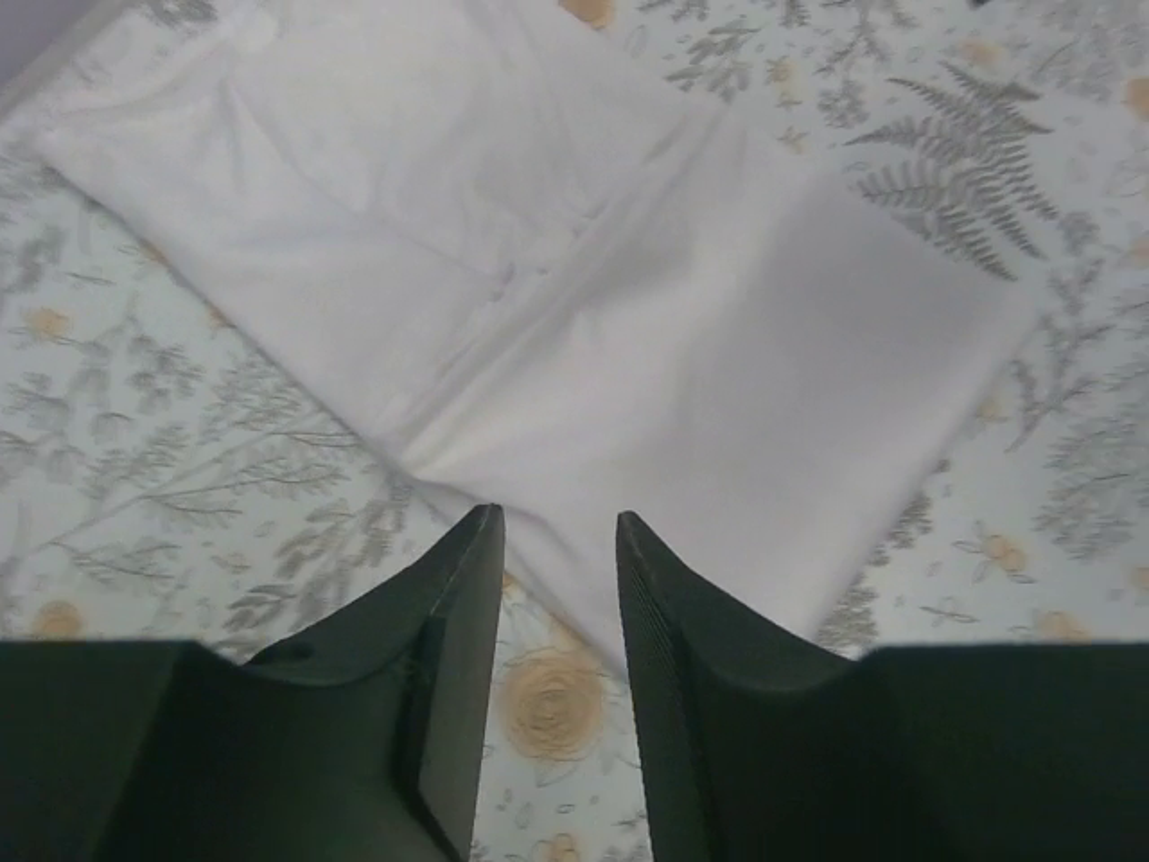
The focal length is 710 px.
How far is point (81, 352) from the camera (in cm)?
30.2
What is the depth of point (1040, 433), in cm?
28.9
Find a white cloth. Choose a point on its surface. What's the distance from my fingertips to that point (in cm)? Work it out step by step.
Where the fingertips would meet: pixel (553, 522), depth ≈ 14.9 cm
White cloth: pixel (561, 282), depth ≈ 30.5 cm
Forward = object depth - fingertip depth = 30.5 - 14.9 = 15.6 cm
Right of the fingertips ≈ 0.2 cm
Down from the fingertips ≈ -8.5 cm
Straight-line distance = sqrt(forward^2 + right^2 + down^2) = sqrt(15.6^2 + 0.2^2 + (-8.5)^2) = 17.8 cm
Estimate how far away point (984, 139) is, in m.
0.324
